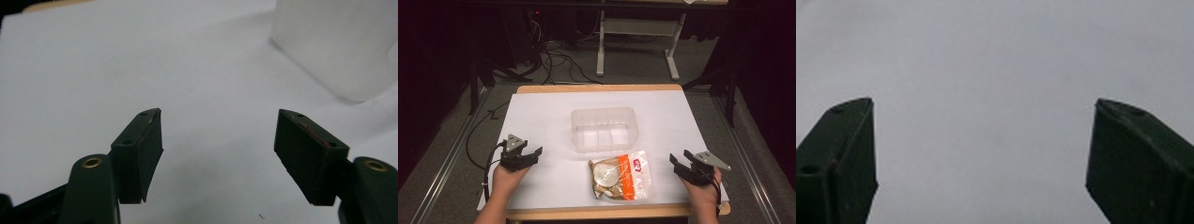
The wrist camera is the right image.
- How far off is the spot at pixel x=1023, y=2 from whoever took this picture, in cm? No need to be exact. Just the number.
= 26
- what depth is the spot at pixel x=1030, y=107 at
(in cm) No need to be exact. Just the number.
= 21
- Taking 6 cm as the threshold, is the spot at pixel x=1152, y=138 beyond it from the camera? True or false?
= True
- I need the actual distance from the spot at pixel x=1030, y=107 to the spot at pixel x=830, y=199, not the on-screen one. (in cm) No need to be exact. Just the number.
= 14
